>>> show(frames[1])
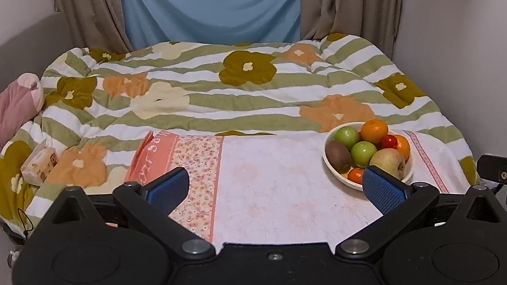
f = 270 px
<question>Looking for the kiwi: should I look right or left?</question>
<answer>right</answer>
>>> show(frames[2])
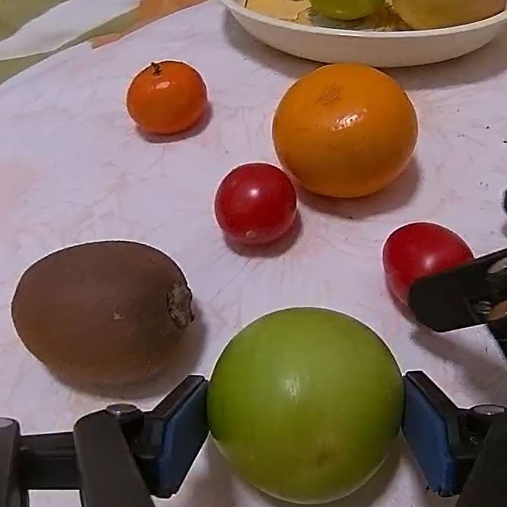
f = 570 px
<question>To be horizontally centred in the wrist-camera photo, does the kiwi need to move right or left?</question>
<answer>right</answer>
